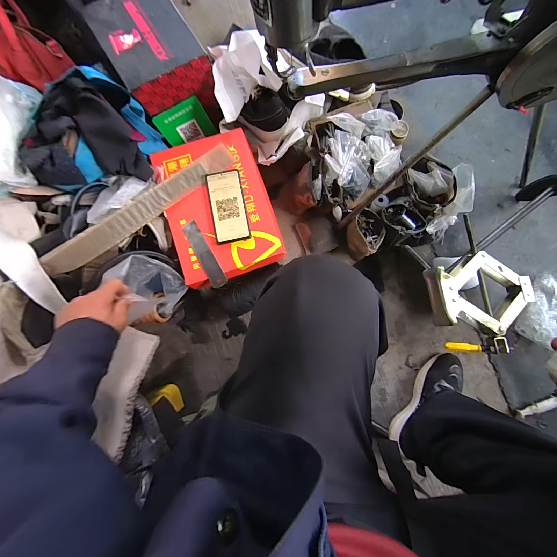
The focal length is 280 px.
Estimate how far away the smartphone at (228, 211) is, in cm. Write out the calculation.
Edges: (222, 171), (234, 242)
True size across the view: about 15.9 cm
Size in pixels = sqrt((234 - 222)^2 + (242 - 171)^2) = 72 px
Distance from the camera = focal length * true size / size in pixels = 280 * 15.9 / 72 = 61.8 cm
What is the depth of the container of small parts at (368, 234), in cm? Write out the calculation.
Edges: (349, 252), (383, 222)
True size across the view: about 11.6 cm
Size in pixels = sqrt((383 - 349)^2 + (252 - 222)^2) = 45 px
Distance from the camera = focal length * true size / size in pixels = 280 * 11.6 / 45 = 72.2 cm
